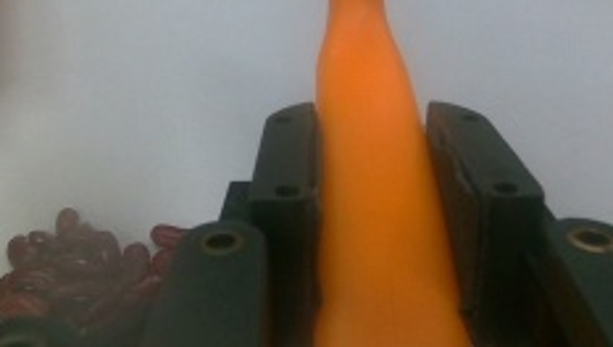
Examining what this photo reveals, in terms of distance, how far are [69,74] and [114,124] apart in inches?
1.68

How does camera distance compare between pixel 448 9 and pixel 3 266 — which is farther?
pixel 448 9

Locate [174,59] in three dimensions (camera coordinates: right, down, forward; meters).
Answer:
(-0.058, -0.051, 0.249)

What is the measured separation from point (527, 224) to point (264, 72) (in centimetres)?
17.9

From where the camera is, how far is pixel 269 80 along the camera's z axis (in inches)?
9.32

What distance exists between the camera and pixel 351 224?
8.8cm

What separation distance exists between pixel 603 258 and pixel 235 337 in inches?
1.66

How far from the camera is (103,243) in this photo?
0.604 feet

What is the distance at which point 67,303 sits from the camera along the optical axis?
0.557 ft

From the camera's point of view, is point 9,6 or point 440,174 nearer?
point 440,174

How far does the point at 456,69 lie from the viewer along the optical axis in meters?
0.236

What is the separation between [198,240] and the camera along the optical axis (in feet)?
0.241

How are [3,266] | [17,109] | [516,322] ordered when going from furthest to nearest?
1. [17,109]
2. [3,266]
3. [516,322]

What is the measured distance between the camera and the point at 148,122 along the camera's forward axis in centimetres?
22.3

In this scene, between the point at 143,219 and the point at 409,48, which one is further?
the point at 409,48

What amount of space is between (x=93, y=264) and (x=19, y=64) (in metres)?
0.122

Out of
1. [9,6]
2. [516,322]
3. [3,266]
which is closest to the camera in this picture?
[516,322]

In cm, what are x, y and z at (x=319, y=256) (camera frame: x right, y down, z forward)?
(0.2, 1.2, 8.7)

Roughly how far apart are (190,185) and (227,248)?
0.423ft

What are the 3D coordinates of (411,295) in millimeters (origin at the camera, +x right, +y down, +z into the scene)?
(14, 16, 80)

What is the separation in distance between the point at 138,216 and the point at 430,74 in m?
0.128

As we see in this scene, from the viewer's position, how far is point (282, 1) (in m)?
0.277

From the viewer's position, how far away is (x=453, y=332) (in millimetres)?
77
